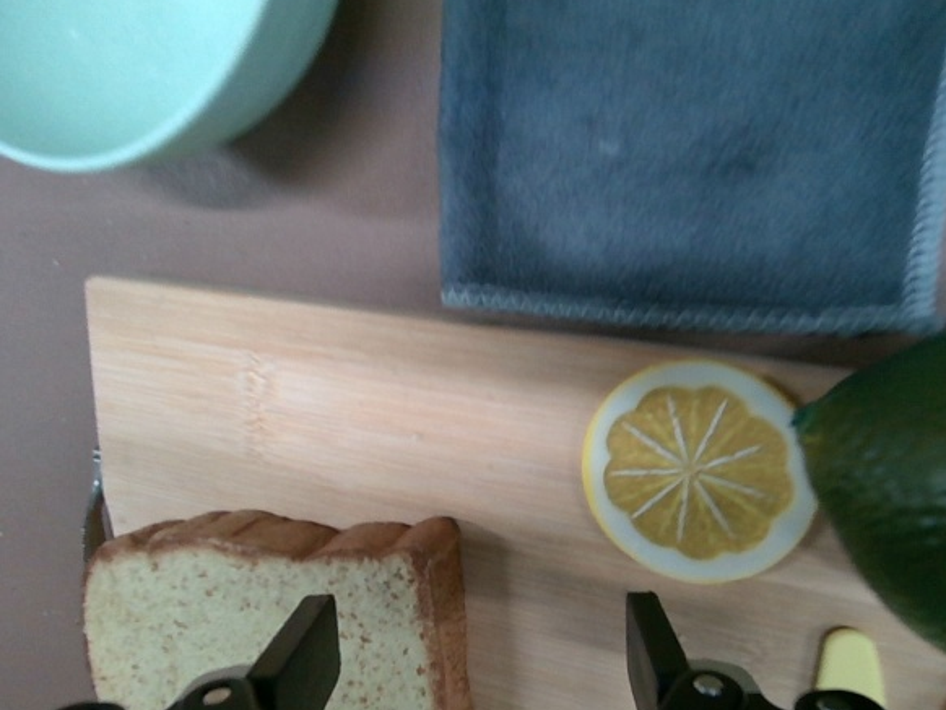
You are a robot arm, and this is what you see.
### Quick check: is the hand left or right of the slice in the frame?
left

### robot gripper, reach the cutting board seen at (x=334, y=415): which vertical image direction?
up

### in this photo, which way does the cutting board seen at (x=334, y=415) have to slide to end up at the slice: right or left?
right

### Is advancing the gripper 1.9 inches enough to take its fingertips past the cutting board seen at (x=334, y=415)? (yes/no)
yes

